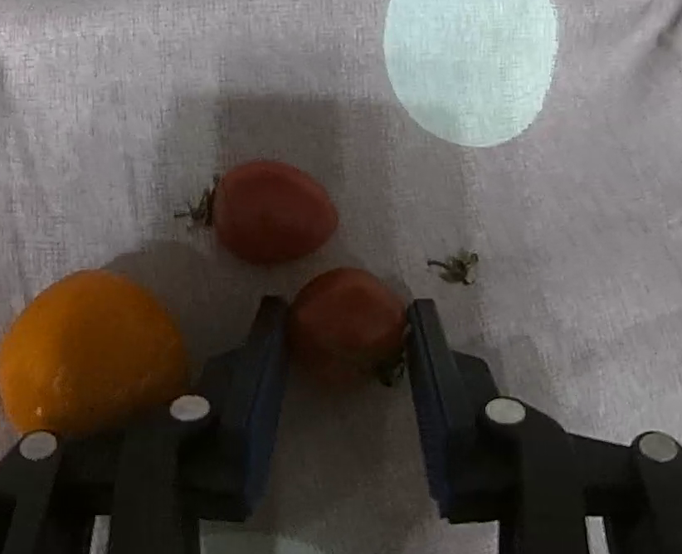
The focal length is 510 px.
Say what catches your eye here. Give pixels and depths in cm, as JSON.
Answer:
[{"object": "small dried stem", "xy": [455, 267], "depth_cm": 14.1}, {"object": "red tomato", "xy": [348, 321], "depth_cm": 11.0}, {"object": "orange", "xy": [91, 362], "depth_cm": 8.6}]

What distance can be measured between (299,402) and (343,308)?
0.031 meters

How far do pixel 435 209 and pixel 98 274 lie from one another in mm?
94

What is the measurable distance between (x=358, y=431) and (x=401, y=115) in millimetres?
92

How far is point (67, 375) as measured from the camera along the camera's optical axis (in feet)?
0.271

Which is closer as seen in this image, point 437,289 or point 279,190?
point 279,190

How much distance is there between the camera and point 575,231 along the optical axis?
0.489 ft

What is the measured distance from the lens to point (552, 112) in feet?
0.525

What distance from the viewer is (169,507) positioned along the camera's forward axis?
6.2 centimetres

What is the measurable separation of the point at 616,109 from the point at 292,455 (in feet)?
0.522

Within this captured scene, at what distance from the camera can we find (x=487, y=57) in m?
0.149

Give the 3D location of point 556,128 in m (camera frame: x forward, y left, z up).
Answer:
(0.159, -0.075, 0.049)

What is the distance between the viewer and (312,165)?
14.1cm

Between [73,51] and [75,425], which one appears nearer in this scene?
[75,425]

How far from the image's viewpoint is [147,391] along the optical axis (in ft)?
0.303

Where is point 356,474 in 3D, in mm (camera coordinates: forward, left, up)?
(121, -4, -50)

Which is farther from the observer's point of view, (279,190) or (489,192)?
(489,192)

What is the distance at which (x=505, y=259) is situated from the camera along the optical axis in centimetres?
14.4
